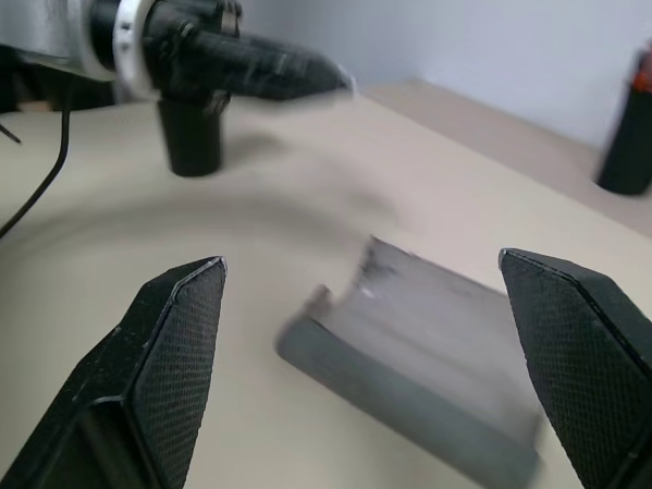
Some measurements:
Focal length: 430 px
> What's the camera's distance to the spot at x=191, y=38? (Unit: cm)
Approximately 23.8 cm.
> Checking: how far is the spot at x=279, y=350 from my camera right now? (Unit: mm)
Close to 268 mm.
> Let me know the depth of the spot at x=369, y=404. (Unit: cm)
24.2 cm or so.
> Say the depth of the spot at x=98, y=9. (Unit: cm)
It's 23.7 cm away.
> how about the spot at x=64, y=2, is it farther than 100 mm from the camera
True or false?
True
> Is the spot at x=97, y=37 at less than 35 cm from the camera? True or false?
True
